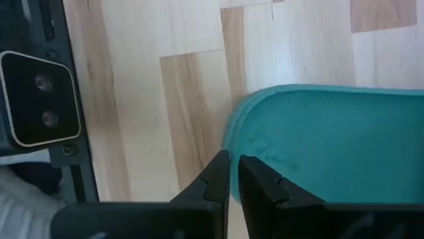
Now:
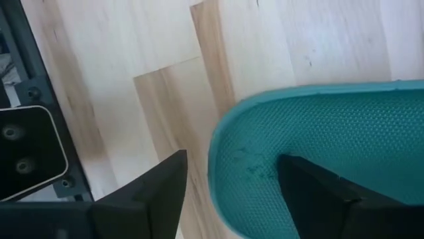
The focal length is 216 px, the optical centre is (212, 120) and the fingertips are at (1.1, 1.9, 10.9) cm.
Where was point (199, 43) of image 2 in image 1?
[223, 38]
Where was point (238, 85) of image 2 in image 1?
[250, 78]
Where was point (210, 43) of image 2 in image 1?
[232, 41]
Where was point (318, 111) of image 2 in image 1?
[317, 104]
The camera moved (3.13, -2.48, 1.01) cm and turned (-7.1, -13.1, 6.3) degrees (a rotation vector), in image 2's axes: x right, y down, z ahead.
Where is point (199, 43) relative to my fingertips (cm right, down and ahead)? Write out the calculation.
In image 1: (223, 38)
Lens distortion: small
Corrected for the turn = (223, 38) rotated by (7.1, 13.1, -6.3) degrees = (264, -2)
Parallax in x = 264 - 199 = 65 px
Pixels from centre = 264 - 212 = 52 px
Depth = (focal length · move right - pixels from centre · move ahead) / parallax = (216 · 3.13 - 52 · 1.01) / 65 = (676.08 - 52.52) / 65 = 623.56 / 65 = 9.6 cm
Right of the camera = (x - centre x) · depth / focal length = (199 - 212) · 9.6 / 216 = -0.6 cm
Down from the camera = (y - centre y) · depth / focal length = (43 - 120) · 9.6 / 216 = -3.4 cm
From the fingertips = (right, down, depth) - fingertips = (-0.6, -3.4, 9.6) - (1.1, 1.9, 10.9) = (-1.7, -5.3, -1.3) cm
Between the fingers? no
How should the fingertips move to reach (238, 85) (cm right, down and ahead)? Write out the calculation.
In image 1: (250, 78)
Lens distortion: small
Corrected for the turn = (250, 78) rotated by (7.1, 13.1, -6.3) degrees = (299, 38)
Parallax in x = 299 - 238 = 61 px
Pixels from centre = 299 - 212 = 87 px
Depth = (focal length · move right - pixels from centre · move ahead) / parallax = (216 · 3.13 - 87 · 1.01) / 61 = (676.08 - 87.87) / 61 = 588.21 / 61 = 9.6 cm
Right of the camera = (x - centre x) · depth / focal length = (238 - 212) · 9.6 / 216 = 1.2 cm
Down from the camera = (y - centre y) · depth / focal length = (85 - 120) · 9.6 / 216 = -1.6 cm
From the fingertips = (right, down, depth) - fingertips = (1.2, -1.6, 9.6) - (1.1, 1.9, 10.9) = (0.1, -3.5, -1.3) cm
Between the fingers? no
